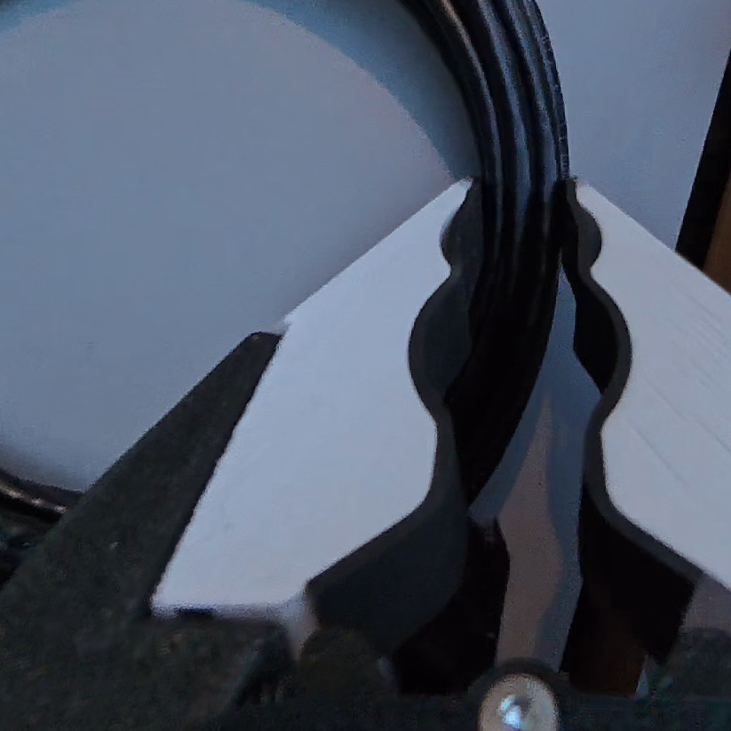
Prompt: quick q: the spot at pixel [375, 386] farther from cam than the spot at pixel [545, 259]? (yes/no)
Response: No

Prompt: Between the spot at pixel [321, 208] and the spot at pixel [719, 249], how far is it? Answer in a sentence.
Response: In the real scene, the spot at pixel [719, 249] and the spot at pixel [321, 208] are separated by 10 cm, point to point.

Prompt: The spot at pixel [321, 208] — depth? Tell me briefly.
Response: The spot at pixel [321, 208] sits 18 cm from the camera.

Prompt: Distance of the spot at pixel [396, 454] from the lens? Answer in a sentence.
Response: From where the picture was taken, the spot at pixel [396, 454] is about 8 cm away.

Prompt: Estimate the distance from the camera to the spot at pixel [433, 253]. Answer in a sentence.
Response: The camera is separated from the spot at pixel [433, 253] by 11 cm.

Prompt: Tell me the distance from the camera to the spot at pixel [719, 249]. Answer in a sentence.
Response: Looking through the camera, the spot at pixel [719, 249] is about 17 cm away.

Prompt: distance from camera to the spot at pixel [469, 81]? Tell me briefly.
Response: The spot at pixel [469, 81] sits 15 cm from the camera.

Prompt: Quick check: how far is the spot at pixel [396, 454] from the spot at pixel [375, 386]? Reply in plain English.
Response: Straight-line distance, the spot at pixel [396, 454] to the spot at pixel [375, 386]: 1 cm.

